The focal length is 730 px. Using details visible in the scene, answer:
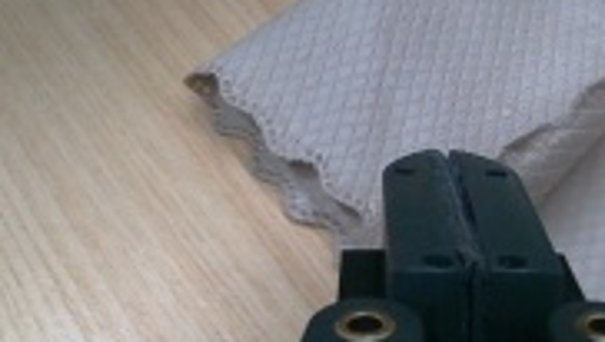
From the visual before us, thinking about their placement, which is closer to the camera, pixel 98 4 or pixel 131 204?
pixel 131 204

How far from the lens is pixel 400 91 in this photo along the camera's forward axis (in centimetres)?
12.4

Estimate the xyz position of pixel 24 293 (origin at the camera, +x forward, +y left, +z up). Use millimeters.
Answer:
(135, 49, -22)

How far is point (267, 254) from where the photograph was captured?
13.2cm

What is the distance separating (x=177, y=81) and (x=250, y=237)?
44 mm

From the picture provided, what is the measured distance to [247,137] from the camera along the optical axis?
0.142 m

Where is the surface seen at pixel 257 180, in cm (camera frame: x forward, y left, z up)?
(13.9, 0.8, -0.2)

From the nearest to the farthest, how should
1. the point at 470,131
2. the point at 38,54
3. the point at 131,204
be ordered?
the point at 470,131
the point at 131,204
the point at 38,54

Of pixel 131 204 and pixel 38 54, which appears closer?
pixel 131 204

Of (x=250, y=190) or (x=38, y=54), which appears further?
(x=38, y=54)

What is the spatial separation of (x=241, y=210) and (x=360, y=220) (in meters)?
0.030

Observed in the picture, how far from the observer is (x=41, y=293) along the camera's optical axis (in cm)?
13.5

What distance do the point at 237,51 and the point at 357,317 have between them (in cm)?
8.4

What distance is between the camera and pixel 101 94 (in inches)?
6.36

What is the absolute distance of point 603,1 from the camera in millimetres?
154

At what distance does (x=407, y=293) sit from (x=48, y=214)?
9.1cm

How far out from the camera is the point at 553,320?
7.0cm

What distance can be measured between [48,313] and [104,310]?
0.010 m

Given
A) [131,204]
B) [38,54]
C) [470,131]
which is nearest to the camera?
[470,131]

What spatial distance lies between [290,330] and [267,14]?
0.078 meters

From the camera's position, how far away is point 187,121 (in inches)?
6.03

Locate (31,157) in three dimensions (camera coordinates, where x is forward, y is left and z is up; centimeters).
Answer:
(15.4, 5.4, 0.3)

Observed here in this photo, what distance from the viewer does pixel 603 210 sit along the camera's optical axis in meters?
0.115
